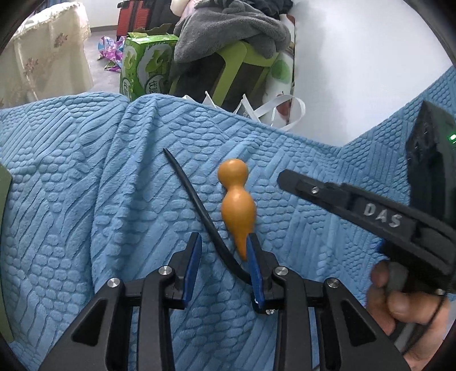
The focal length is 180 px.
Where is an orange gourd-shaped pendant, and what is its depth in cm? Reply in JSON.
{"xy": [236, 205], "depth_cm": 13.6}
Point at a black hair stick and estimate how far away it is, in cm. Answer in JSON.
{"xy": [203, 214], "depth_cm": 14.1}
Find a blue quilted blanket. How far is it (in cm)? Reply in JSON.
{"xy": [85, 185], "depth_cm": 11.3}
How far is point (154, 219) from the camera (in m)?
0.129
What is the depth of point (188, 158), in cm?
16.5
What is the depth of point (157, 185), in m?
0.141
